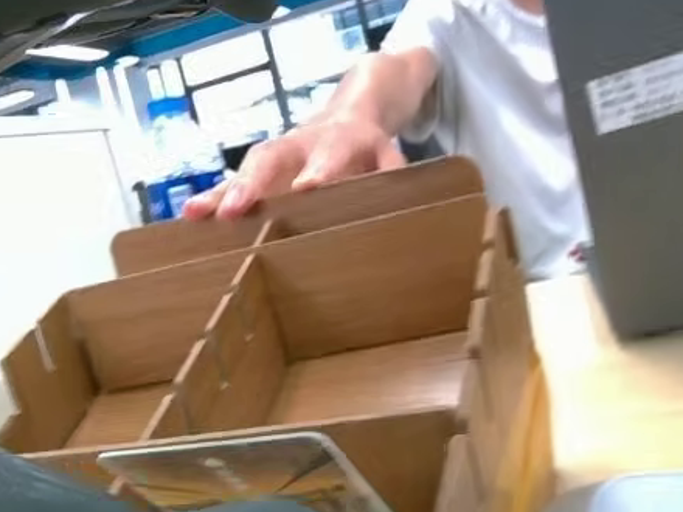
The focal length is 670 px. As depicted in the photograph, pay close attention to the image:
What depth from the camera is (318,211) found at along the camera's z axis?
0.298m

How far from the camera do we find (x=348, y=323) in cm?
28.9

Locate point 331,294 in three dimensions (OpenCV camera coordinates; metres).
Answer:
(-0.004, 0.016, 0.286)

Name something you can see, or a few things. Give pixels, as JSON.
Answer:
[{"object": "card", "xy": [249, 469]}]

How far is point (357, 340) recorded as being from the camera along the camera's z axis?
0.953 feet

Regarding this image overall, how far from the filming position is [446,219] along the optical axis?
10.34 inches

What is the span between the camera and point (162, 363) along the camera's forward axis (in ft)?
1.014

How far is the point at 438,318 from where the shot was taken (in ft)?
0.918

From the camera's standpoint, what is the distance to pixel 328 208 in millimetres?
296

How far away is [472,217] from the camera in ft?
0.853
